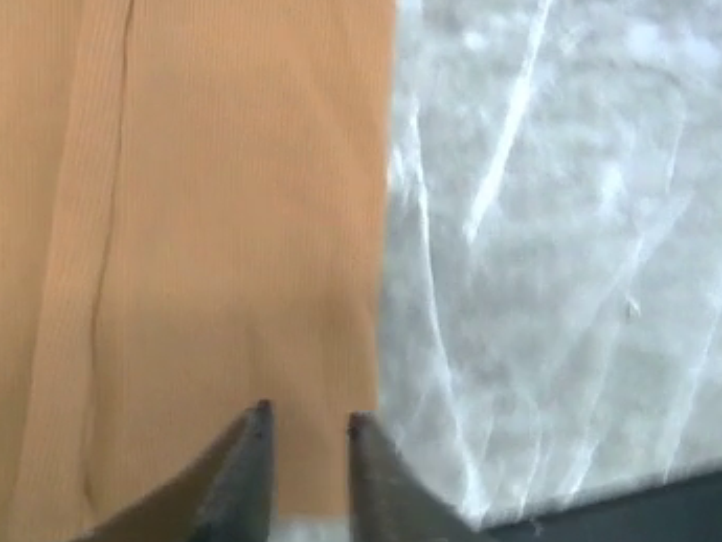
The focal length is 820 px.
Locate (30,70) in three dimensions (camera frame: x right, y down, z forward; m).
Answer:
(-0.086, -0.052, 0.214)

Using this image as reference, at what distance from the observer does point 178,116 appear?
9.17 inches

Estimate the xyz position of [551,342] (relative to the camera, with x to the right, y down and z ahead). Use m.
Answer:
(0.070, 0.026, 0.302)

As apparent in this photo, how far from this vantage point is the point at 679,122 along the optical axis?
1.066ft

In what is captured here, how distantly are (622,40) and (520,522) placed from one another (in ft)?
0.596

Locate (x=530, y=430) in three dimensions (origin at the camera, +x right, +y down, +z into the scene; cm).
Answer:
(6.2, 5.9, 30.0)

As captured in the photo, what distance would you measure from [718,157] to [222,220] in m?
0.211

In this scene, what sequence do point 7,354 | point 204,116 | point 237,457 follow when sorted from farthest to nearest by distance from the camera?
point 204,116, point 7,354, point 237,457

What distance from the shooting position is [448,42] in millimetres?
274

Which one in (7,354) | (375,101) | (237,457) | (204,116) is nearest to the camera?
(237,457)

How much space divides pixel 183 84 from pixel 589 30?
152 mm

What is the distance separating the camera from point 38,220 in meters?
0.217

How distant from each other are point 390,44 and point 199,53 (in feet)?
0.204

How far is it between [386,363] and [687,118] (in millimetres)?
160

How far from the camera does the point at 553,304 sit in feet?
0.988

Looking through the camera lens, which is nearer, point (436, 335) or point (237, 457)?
point (237, 457)

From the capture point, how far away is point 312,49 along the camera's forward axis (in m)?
0.251

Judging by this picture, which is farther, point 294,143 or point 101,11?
point 294,143

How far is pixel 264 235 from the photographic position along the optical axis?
0.247 m

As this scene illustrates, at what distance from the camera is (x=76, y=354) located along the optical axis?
22.3 centimetres

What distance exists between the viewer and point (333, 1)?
0.253m

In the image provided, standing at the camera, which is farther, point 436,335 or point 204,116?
point 436,335

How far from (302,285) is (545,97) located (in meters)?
0.112
